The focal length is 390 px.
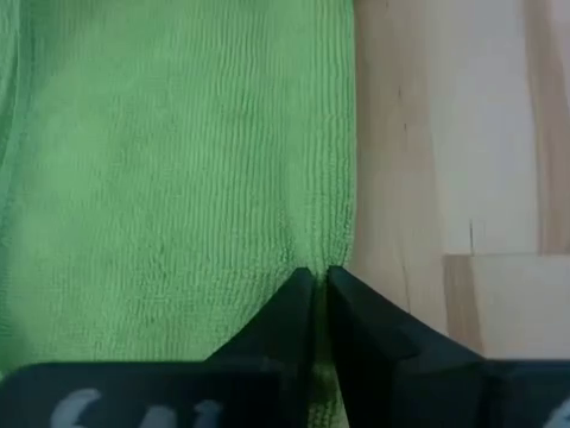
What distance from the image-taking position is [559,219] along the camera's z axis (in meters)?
0.122

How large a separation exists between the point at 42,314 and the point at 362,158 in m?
0.126

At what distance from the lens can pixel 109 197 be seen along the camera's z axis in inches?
5.52

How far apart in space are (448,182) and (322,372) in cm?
7.5

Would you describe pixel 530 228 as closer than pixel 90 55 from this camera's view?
Yes

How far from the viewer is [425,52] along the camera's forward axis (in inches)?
5.69

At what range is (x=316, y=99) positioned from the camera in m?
0.132

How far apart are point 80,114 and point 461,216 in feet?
0.486

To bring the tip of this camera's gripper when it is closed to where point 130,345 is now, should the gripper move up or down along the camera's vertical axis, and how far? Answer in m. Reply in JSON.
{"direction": "down", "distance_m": 0.023}

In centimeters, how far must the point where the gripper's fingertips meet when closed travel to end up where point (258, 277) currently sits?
2.3

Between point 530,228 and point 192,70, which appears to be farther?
point 192,70

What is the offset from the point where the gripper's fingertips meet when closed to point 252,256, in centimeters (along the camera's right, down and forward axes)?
(-2.0, -0.6, 1.7)

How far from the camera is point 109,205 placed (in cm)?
13.9

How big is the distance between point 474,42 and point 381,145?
0.053 meters

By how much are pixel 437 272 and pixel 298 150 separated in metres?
0.060

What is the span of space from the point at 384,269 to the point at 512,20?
10.4 centimetres

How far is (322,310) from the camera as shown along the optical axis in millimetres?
109

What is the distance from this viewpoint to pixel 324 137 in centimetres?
12.8

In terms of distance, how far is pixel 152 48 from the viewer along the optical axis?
154 mm

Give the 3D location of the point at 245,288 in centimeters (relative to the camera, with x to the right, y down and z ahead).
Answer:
(-1.3, 2.4, 12.4)

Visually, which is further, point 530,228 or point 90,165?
point 90,165

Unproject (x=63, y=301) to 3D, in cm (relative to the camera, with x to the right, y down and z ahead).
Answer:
(-7.8, 3.1, 13.3)

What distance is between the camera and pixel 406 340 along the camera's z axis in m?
0.064

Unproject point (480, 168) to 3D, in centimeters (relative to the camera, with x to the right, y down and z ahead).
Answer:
(6.6, -1.5, 13.0)

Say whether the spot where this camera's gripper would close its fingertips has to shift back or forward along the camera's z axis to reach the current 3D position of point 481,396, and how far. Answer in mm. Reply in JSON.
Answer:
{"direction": "back", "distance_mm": 74}
